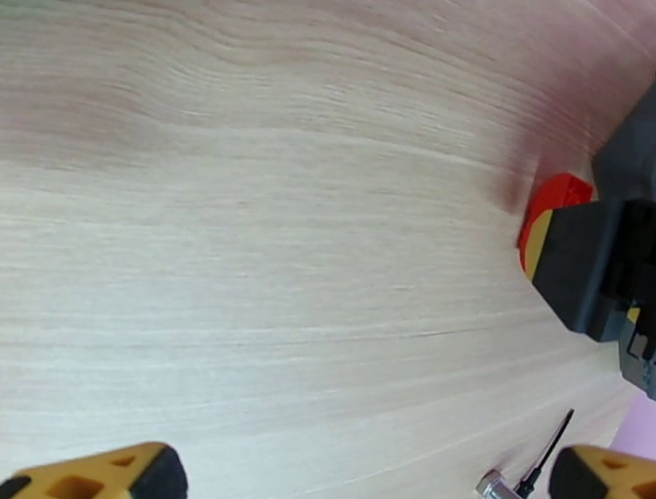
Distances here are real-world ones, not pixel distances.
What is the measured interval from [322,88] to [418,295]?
0.112 metres

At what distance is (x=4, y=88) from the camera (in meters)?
0.119

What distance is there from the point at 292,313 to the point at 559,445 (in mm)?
346

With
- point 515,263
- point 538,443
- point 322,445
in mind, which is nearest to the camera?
point 322,445

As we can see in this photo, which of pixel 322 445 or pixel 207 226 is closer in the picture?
pixel 207 226

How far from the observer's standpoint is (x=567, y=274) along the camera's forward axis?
183 millimetres

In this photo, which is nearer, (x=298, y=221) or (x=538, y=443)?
(x=298, y=221)

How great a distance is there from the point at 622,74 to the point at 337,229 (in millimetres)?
248

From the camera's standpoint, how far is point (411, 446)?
26.6 cm

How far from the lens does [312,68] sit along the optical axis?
16.9cm

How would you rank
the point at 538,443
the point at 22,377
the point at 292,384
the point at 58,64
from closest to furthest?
the point at 58,64 < the point at 22,377 < the point at 292,384 < the point at 538,443

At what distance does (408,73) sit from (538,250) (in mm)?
101

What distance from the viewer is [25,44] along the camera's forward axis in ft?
0.385

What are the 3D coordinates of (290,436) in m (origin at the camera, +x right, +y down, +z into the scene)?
(-0.020, 0.094, 0.219)

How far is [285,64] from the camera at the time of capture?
164mm

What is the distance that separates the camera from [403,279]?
0.727 ft

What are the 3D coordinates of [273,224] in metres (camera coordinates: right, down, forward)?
(-0.022, -0.010, 0.182)

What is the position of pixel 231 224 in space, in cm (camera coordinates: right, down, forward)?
(-3.7, -0.9, 17.4)

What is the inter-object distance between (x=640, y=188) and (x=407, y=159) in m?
0.165

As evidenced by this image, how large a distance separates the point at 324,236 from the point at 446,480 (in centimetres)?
22.2

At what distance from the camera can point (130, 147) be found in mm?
148

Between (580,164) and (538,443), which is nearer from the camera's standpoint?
(580,164)

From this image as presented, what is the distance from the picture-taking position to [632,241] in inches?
6.35
